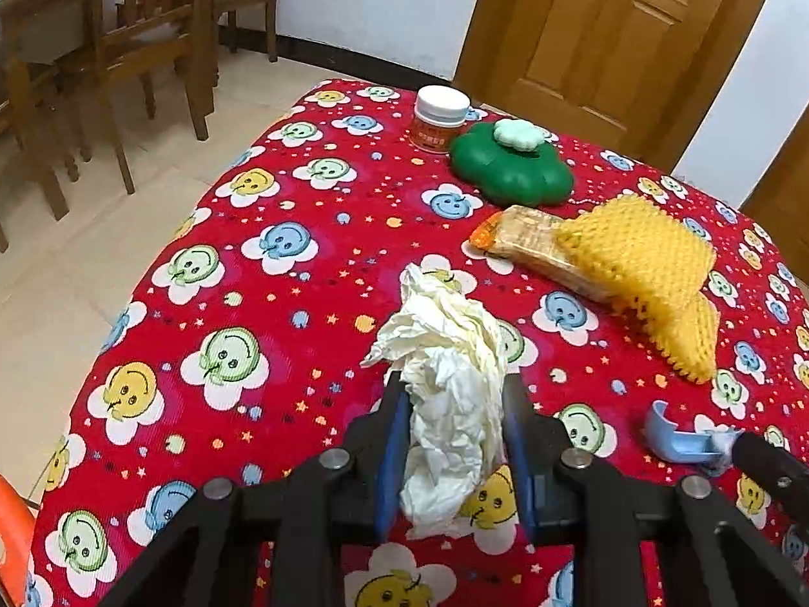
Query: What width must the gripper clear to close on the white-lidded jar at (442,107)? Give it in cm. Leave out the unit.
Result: 3.7
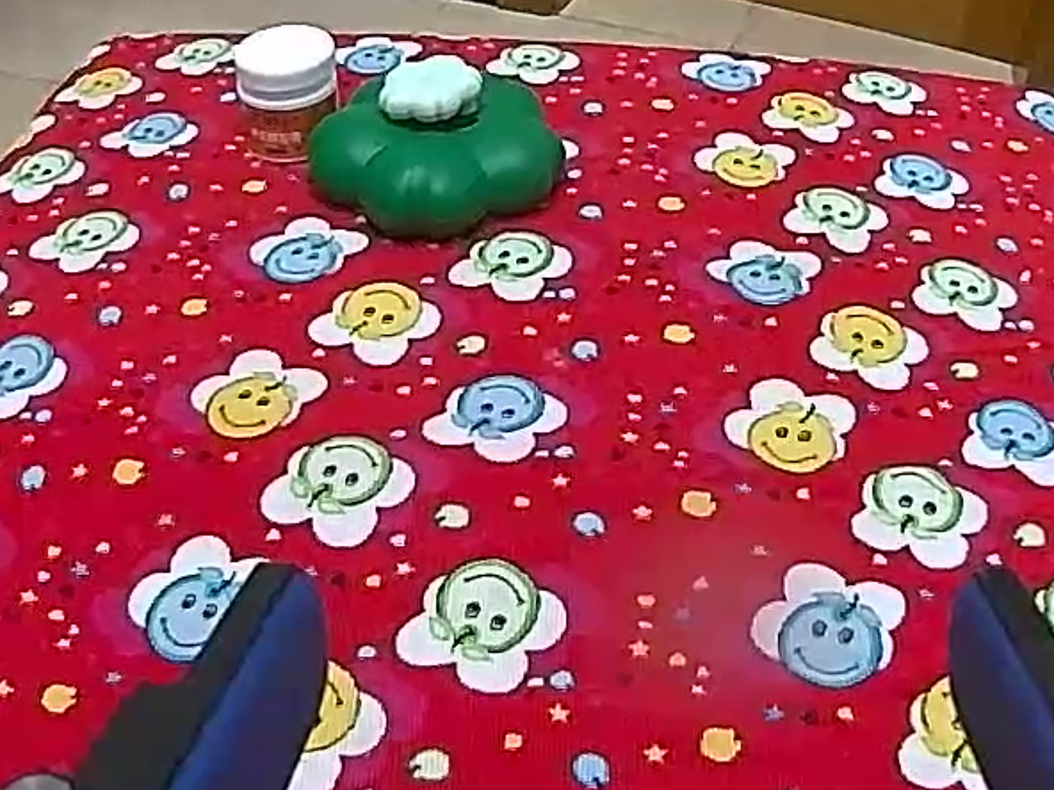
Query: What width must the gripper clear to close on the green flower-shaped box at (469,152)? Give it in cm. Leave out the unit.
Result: 8.9
